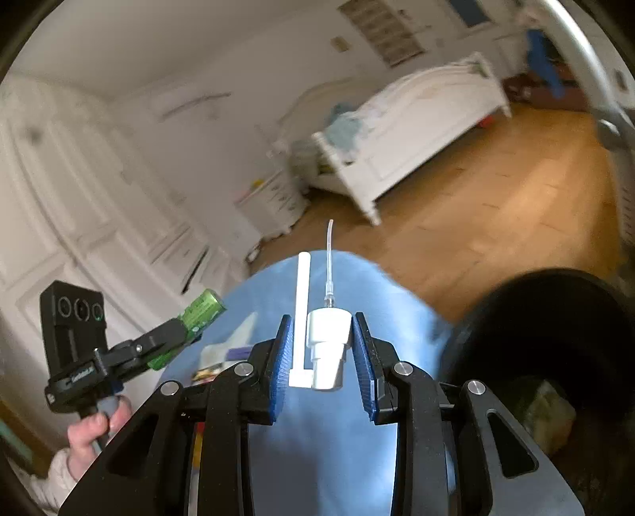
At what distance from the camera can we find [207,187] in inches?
99.66

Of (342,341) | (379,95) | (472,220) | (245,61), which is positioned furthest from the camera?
(245,61)

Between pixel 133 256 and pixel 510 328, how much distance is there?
1414 mm

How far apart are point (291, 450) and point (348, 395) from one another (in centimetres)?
7.4

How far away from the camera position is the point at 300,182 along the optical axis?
3.000 meters

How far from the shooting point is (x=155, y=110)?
6.545 feet

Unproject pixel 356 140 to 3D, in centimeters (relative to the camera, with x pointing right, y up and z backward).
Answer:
(22.9, 75.5, -133.6)

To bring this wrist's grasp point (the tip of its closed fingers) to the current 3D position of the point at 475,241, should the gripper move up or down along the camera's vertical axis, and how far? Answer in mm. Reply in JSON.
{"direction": "up", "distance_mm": 147}

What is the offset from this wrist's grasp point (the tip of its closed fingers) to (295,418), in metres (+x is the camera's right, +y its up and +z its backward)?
(-0.023, -0.108, -0.069)

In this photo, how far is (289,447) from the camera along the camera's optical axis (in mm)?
173

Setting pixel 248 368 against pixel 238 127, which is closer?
pixel 248 368

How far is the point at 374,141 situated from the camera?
1.386 metres

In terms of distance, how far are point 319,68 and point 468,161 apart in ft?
9.159

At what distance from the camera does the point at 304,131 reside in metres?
3.108

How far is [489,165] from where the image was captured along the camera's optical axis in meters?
1.249

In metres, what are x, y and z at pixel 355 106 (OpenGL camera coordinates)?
(0.532, 2.294, -2.997)

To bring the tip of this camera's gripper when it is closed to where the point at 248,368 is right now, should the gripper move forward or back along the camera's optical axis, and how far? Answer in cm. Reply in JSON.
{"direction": "back", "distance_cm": 4.8}

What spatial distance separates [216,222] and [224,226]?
0.327 feet

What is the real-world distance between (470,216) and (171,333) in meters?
1.327

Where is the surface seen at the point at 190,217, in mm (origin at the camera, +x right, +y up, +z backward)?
(-1162, 432, -1985)

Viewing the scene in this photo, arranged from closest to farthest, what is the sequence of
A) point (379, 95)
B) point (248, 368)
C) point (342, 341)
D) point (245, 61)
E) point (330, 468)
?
point (248, 368), point (342, 341), point (330, 468), point (379, 95), point (245, 61)

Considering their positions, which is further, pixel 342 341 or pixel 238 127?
pixel 238 127

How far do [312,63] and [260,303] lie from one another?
3877 mm

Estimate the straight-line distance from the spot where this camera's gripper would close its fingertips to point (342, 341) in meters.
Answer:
0.018

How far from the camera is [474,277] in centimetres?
83.6

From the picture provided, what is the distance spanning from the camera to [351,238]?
171.6 centimetres

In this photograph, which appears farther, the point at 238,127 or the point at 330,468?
the point at 238,127
